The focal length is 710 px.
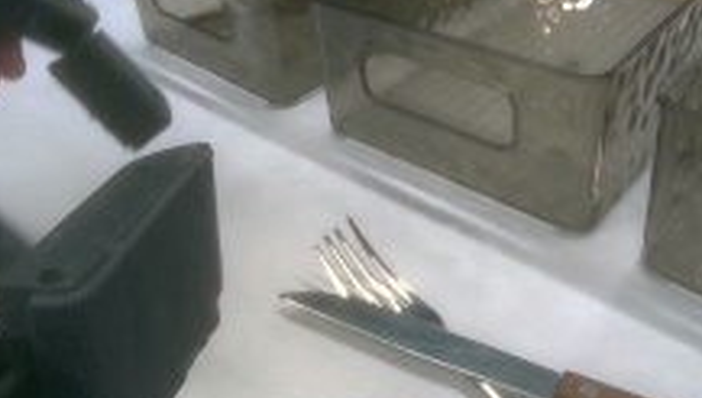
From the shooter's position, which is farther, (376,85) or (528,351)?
(376,85)

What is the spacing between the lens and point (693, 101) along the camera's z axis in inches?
9.64

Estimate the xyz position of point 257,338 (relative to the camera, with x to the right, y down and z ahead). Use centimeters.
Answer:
(-3.4, 5.1, 26.8)

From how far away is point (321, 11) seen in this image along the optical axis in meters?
0.322

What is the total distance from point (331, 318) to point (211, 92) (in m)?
0.203

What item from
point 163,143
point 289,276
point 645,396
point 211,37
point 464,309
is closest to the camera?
point 645,396

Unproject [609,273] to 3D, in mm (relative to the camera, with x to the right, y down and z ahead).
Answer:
(102, 29, 272)

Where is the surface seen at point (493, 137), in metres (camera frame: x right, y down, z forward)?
(0.067, -0.029, 0.325)

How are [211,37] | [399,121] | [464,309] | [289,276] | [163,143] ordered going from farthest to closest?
[211,37] > [163,143] > [399,121] > [289,276] > [464,309]

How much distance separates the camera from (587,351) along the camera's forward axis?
24.4cm

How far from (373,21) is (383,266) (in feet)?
0.343

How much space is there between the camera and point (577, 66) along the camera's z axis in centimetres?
39.6

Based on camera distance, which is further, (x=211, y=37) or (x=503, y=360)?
(x=211, y=37)

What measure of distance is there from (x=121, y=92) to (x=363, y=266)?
114 mm

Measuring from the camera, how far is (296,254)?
302mm

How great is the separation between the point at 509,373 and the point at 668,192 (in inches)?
3.35

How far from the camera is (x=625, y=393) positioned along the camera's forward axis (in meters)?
0.217

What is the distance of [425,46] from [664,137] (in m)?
0.103

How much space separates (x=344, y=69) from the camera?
335 millimetres

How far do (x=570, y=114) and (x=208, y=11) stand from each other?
23.0 centimetres

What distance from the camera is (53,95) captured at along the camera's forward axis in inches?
17.10

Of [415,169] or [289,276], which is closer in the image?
[289,276]

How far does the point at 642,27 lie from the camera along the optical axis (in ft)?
1.401
